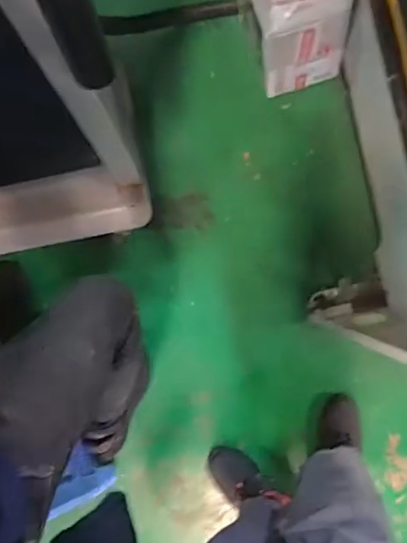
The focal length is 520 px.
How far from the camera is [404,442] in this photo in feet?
4.25

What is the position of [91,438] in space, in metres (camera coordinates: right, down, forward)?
(-0.260, 0.397, 1.263)

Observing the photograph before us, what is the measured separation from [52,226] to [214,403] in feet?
2.01

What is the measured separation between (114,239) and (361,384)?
29.13 inches

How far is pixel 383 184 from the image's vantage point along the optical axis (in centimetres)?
130.7

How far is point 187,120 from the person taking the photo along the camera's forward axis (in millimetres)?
1512

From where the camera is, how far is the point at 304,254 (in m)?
1.45

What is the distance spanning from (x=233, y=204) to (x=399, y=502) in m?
0.90

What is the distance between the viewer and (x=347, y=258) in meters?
1.44

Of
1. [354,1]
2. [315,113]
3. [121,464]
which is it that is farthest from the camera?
[315,113]

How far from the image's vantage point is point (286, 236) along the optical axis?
1.46m

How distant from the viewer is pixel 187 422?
1.37m

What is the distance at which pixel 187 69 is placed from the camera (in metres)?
1.53

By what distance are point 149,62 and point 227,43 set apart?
237 mm

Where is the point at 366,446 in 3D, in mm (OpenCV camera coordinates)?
(430, 461, 1326)

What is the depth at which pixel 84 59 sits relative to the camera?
838 mm

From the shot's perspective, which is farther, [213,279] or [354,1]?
[213,279]

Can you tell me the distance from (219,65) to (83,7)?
2.493 feet

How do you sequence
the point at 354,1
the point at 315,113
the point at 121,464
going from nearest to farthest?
1. the point at 354,1
2. the point at 121,464
3. the point at 315,113

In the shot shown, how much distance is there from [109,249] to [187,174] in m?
0.32

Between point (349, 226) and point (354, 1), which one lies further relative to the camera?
point (349, 226)

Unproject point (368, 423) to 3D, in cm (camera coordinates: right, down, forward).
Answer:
(43.4, 40.0, 132.5)

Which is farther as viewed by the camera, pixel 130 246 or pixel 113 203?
pixel 130 246
